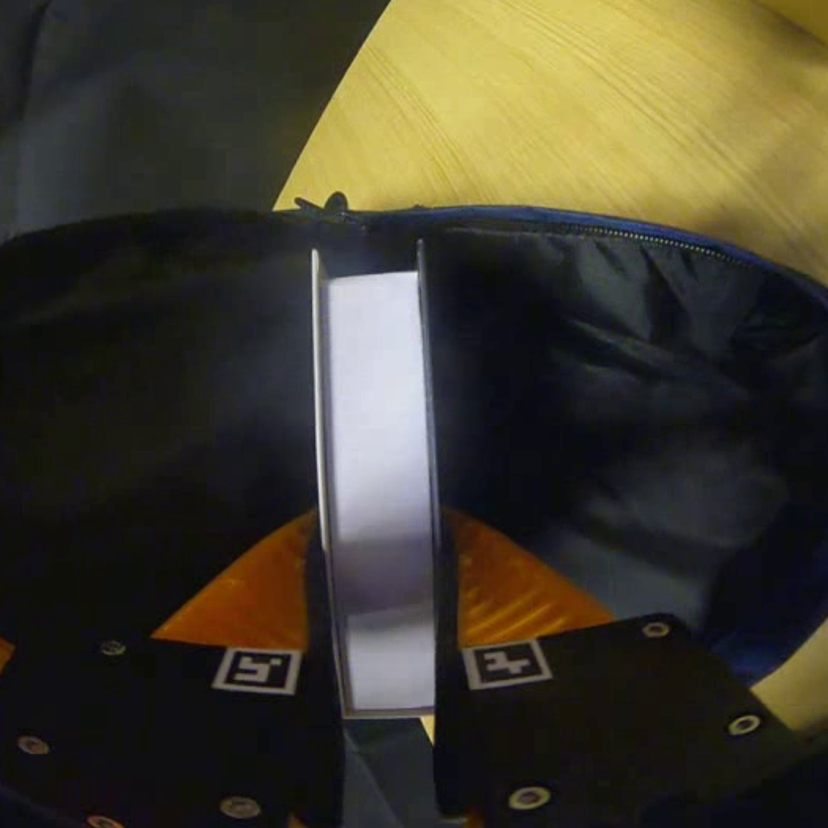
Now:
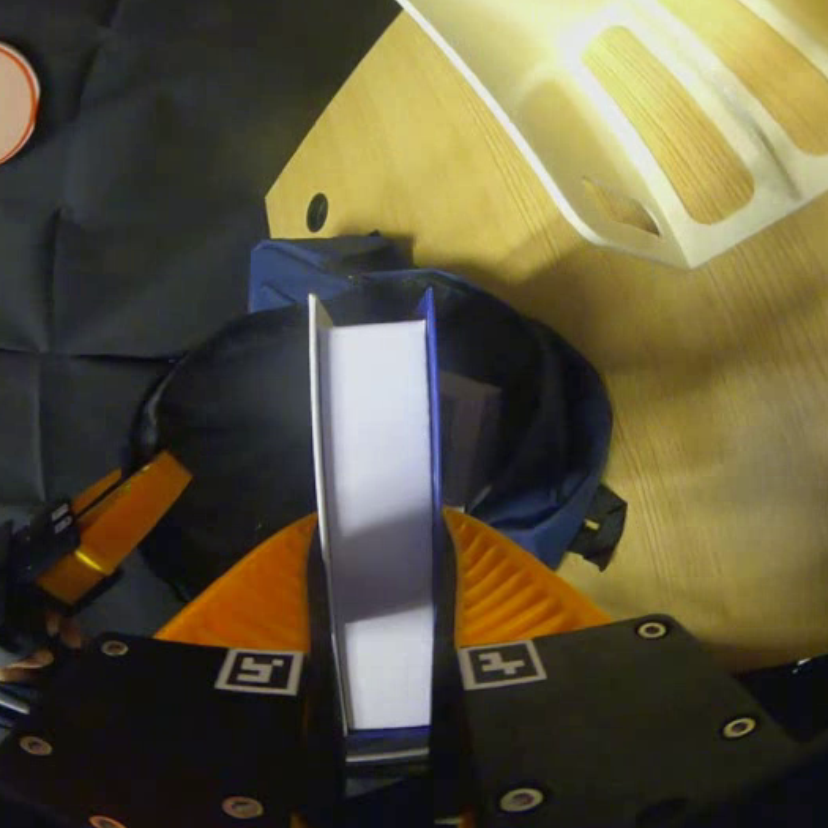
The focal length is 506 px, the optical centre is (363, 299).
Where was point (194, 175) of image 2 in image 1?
[176, 189]
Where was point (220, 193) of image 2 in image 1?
[209, 211]
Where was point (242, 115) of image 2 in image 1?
[229, 102]
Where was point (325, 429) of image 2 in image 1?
moved
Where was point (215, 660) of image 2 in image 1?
on the gripper
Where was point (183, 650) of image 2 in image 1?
on the gripper
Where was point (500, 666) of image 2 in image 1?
on the gripper
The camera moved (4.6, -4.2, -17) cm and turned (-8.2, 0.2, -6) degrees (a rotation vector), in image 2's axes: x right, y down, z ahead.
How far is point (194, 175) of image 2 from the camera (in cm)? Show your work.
Match in image 1: (176, 189)
Lens distortion: too large to triangulate
Estimated depth ≈ 70.6 cm
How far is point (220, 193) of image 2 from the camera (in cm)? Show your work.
Match in image 1: (209, 211)
Lens distortion: too large to triangulate
Estimated depth ≈ 75.8 cm
